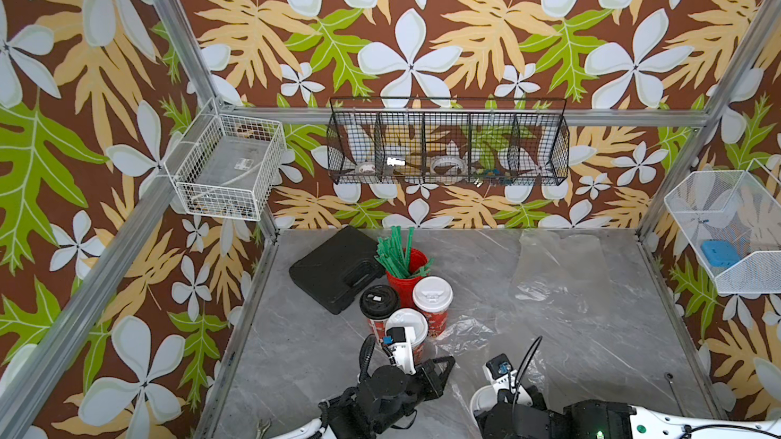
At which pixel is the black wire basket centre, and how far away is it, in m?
(399, 139), 1.011 m
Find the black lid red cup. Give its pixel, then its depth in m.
(378, 302), 0.848 m
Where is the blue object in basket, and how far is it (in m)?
(720, 251), 0.822 m
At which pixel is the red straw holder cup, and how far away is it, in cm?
(417, 259), 99.3 cm
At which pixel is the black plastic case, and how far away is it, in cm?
(332, 273), 106.0 cm
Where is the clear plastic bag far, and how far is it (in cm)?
(554, 272), 108.6 cm
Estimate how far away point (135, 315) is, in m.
0.696
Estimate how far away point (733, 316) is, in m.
0.885
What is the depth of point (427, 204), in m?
1.193
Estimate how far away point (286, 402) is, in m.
0.894
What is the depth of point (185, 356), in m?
0.845
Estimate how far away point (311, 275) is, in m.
1.068
